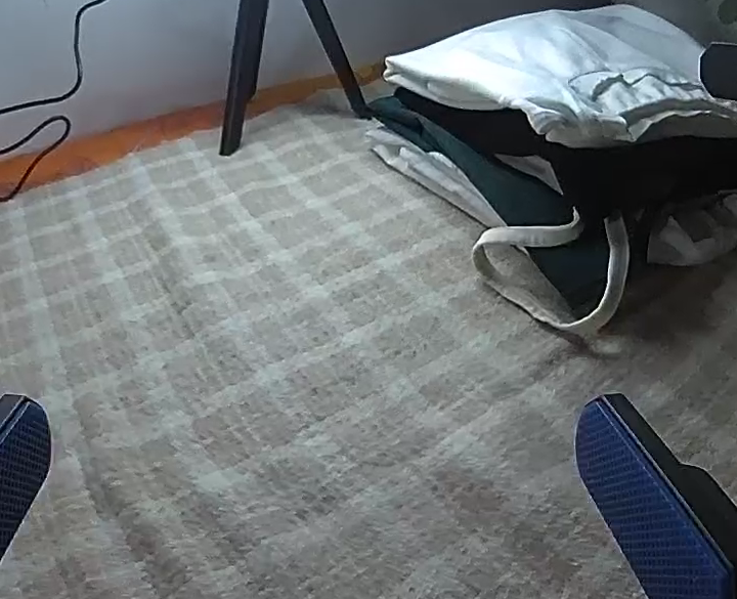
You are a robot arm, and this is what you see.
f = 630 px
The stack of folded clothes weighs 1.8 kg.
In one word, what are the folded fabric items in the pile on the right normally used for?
Wearing
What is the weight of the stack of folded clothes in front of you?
The stack of folded clothes weighs 1.8 kg.
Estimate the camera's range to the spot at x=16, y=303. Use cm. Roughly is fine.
32
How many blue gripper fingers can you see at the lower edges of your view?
There are two blue gripper fingers.
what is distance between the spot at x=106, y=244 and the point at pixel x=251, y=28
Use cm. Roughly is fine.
20
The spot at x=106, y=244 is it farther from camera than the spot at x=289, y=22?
no
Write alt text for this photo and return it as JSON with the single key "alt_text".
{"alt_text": "A pile of folded clothes on a pale checked floor covering, with dark legs and a cable near the wall behind."}
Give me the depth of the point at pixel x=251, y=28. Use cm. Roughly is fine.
44
